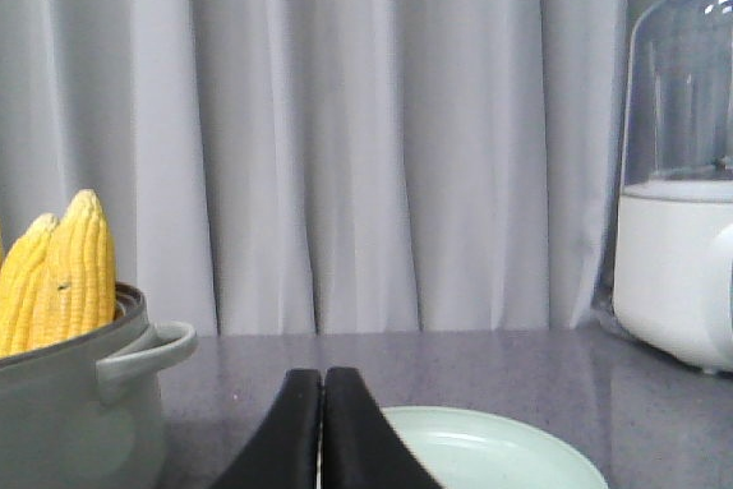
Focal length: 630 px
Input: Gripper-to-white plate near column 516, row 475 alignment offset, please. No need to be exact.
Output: Move 12 cm to the right and 20 cm down to align with the white plate near column 516, row 475.
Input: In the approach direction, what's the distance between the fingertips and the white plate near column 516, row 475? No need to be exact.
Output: Looks like 22 cm.
